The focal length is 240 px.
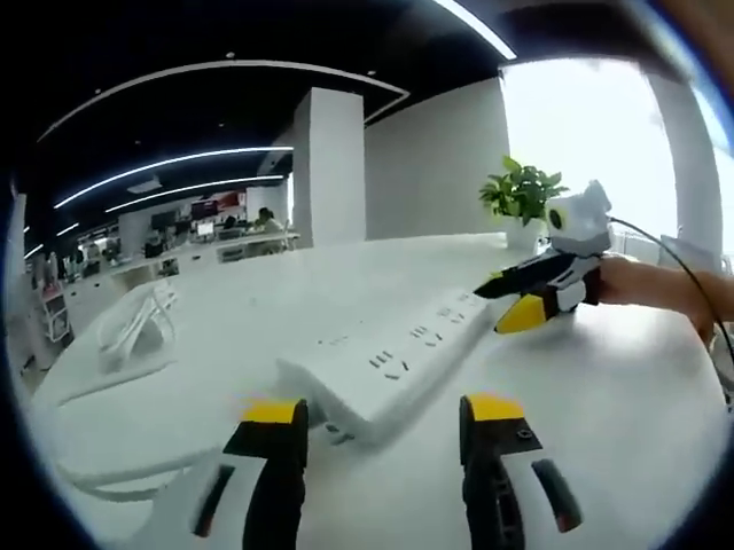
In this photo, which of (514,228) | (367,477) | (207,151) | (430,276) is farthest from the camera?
(207,151)

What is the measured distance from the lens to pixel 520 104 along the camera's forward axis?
1582 mm

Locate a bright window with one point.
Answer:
(591,126)

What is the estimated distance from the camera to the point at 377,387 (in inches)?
4.98

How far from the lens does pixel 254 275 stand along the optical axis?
1.609ft

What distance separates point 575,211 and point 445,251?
53.9 cm

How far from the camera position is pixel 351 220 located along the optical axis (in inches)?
113.24

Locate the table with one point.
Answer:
[618, 401]

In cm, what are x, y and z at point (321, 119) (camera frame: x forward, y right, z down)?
(236.6, -68.7, -201.8)

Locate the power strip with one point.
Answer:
(392, 356)

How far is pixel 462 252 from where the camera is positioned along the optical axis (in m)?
0.70

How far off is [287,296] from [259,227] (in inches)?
96.75

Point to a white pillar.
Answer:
(328,166)

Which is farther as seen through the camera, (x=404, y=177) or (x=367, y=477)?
(x=404, y=177)

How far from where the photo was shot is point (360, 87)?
236.9cm

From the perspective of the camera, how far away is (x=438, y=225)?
8.859 feet

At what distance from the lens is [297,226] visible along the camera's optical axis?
289.6 cm

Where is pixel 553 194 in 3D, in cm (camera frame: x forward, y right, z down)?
(66.8, 63.8, -33.8)

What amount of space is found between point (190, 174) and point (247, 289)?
17.249 feet

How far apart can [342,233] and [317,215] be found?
0.38m

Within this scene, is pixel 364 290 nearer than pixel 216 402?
No
